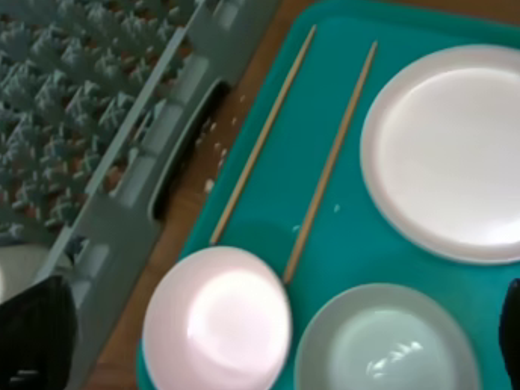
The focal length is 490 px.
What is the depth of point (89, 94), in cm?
53.4
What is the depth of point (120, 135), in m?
0.400
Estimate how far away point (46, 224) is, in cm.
48.8
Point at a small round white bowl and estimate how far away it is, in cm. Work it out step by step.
Pixel: (386, 348)
Edge pixels: (301, 341), (467, 341)
Apparent span = 467 − 301 = 166 px
Real span ≈ 11.3 cm
Depth = focal length × real span ÷ apparent span = 490 × 11.3 ÷ 166 = 33.4 cm
